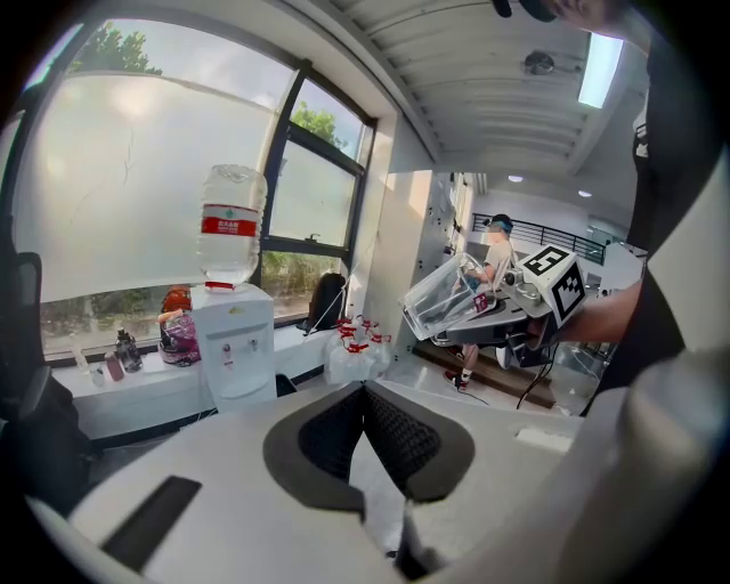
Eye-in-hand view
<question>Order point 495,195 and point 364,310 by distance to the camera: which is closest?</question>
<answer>point 364,310</answer>
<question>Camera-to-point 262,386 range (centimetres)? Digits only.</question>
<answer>68.5</answer>
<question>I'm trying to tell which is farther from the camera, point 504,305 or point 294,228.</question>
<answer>point 294,228</answer>
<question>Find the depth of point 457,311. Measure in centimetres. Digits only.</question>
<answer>18.8</answer>
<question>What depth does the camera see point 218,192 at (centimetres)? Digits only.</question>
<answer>42.7</answer>
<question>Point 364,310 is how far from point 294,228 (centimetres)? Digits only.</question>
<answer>97.1</answer>
